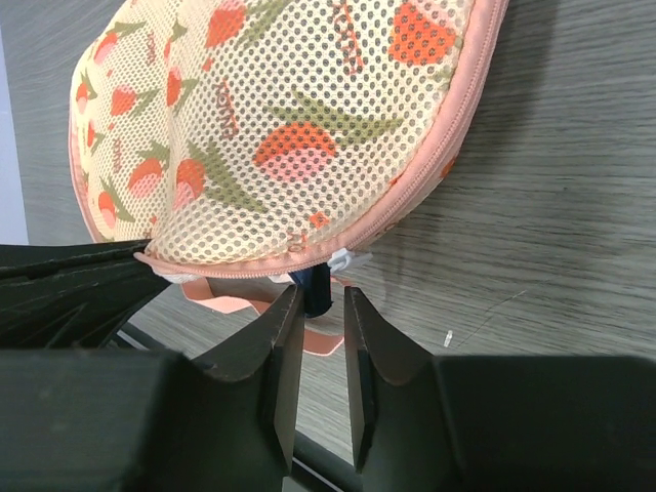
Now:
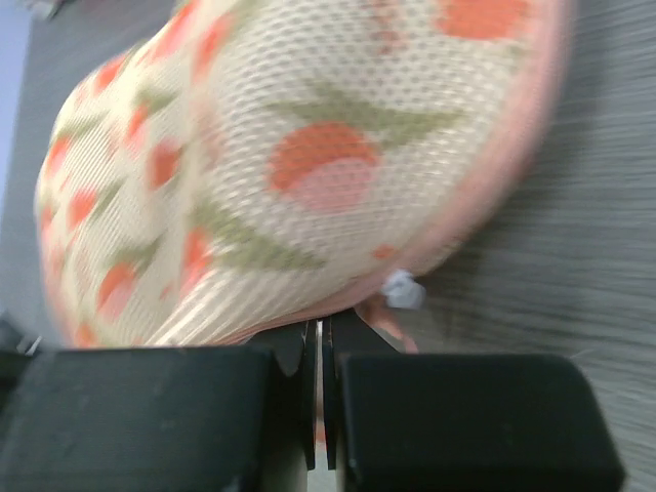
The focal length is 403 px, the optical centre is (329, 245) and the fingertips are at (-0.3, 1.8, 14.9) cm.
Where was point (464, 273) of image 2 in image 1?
[416, 229]
